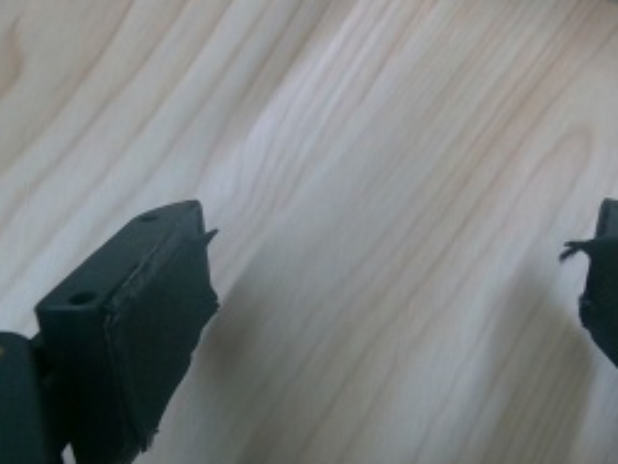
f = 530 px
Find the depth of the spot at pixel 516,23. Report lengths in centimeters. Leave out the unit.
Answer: 13.4
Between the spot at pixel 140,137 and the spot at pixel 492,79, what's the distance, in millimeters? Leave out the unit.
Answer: 86
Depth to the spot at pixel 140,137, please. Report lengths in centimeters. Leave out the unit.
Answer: 12.9
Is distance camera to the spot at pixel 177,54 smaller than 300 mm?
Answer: yes
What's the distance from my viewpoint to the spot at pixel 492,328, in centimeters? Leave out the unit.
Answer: 10.6
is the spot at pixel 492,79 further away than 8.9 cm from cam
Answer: yes
